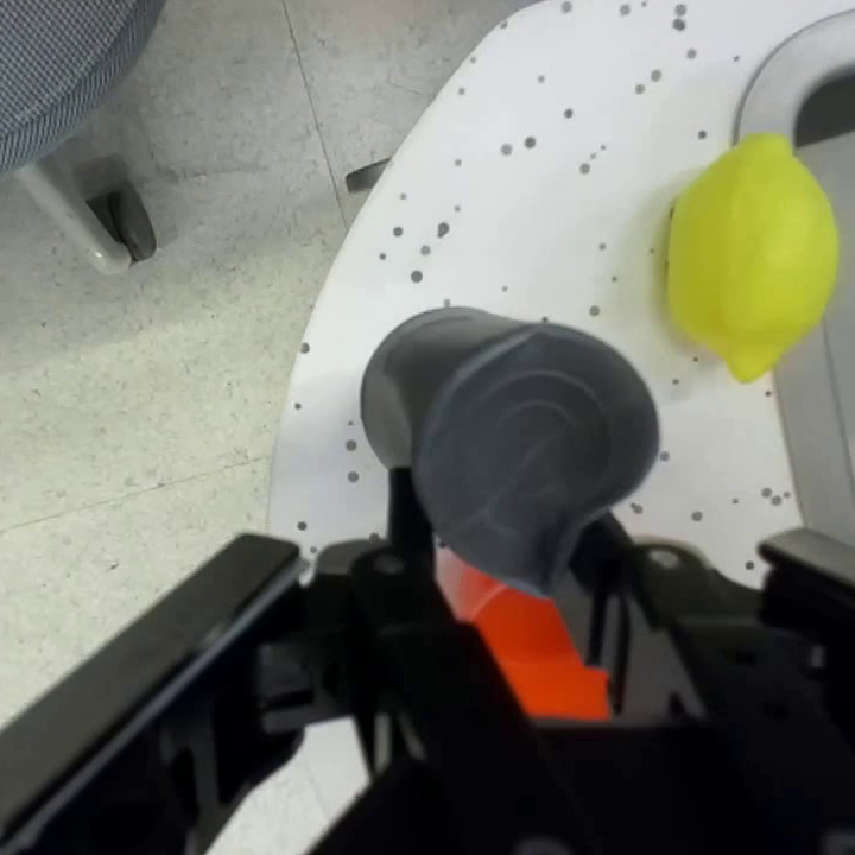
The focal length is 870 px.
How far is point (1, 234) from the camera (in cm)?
78.1
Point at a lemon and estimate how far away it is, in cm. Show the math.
Pixel: (755, 227)
Edge pixels: (688, 186), (818, 321)
Apparent size = sqrt((818 - 688)^2 + (321 - 186)^2) = 187 px
Physical size ≈ 4.5 cm
Depth = focal length * physical size / apparent size = 870 * 4.5 / 187 = 20.9 cm
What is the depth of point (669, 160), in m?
0.23
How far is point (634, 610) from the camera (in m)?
0.11
